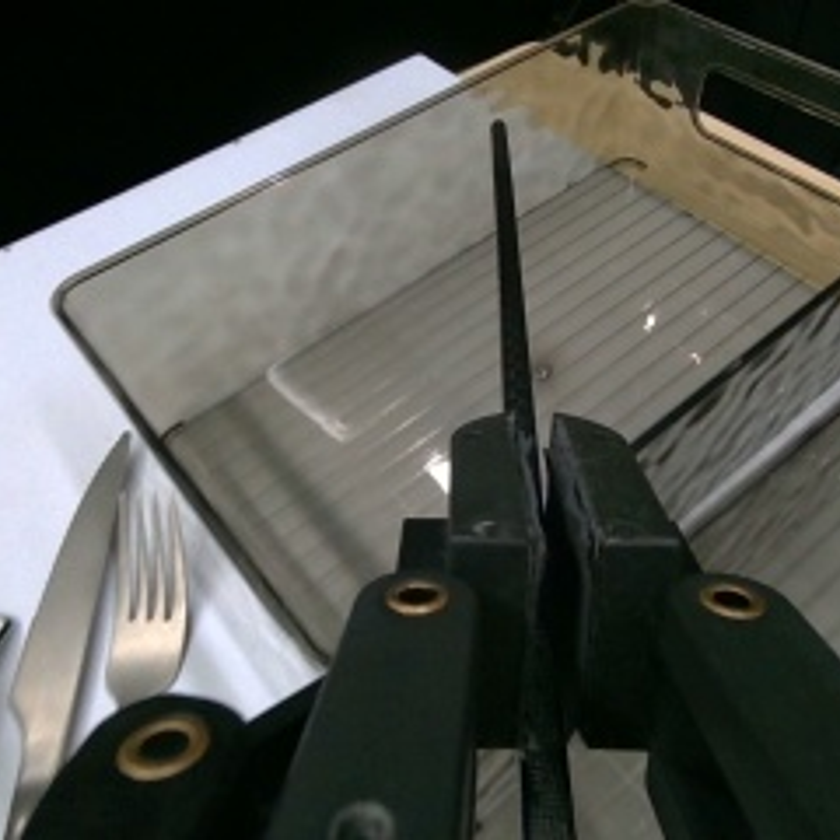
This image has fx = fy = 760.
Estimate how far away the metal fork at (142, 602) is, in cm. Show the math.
Physical size ≈ 2.3 cm
Edges: (115, 600), (185, 606)
Size in pixels = √((185 - 115)² + (606 - 600)²) = 70 px
Depth = focal length · physical size / size in pixels = 760 · 2.3 / 70 = 25.0 cm
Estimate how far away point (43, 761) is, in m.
0.216
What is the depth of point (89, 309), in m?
0.232
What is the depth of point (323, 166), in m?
0.261
